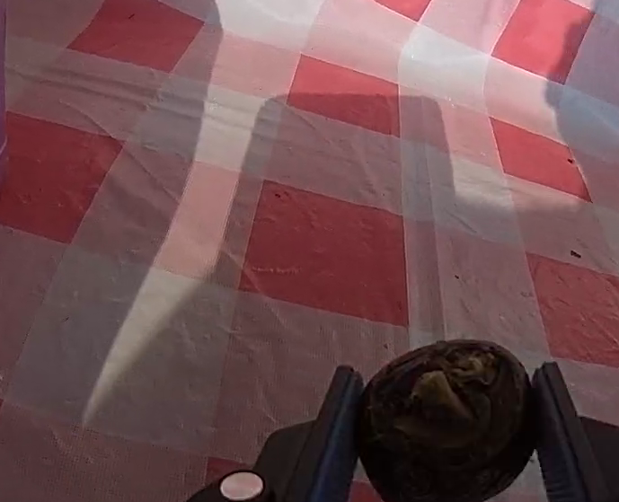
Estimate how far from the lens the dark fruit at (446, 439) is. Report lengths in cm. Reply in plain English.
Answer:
The camera is separated from the dark fruit at (446, 439) by 9.6 centimetres.
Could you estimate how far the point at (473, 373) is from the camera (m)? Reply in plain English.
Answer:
In this image, the depth of the point at (473, 373) is roughly 0.104 metres.
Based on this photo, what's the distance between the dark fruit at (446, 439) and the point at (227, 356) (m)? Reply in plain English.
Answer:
The direct distance between the dark fruit at (446, 439) and the point at (227, 356) works out to 0.078 metres.
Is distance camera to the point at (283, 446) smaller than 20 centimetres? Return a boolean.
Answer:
true
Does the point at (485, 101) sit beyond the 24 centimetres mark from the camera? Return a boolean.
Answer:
true
